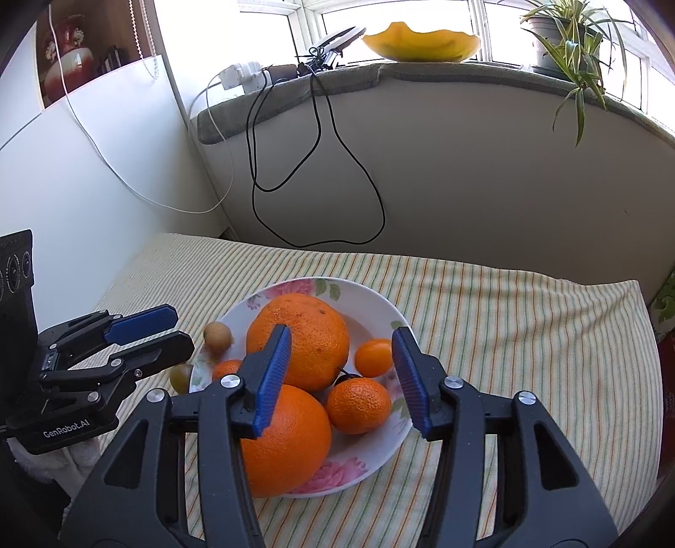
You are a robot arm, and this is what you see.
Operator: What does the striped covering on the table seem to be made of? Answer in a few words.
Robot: Woven fabric
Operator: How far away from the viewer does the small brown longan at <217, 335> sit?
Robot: The camera is 19.4 centimetres from the small brown longan at <217, 335>.
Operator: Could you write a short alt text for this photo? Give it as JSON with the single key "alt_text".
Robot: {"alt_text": "Robot gripper fingers in front of a plate of citrus fruit on a striped tablecloth, with a windowsill behind"}
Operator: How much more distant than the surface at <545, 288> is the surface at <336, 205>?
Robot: About 29.6 centimetres.
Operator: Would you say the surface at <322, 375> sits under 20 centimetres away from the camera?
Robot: yep
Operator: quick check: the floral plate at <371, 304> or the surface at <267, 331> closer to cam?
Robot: Closer: the surface at <267, 331>
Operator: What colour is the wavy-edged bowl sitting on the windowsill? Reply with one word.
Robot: Yellow
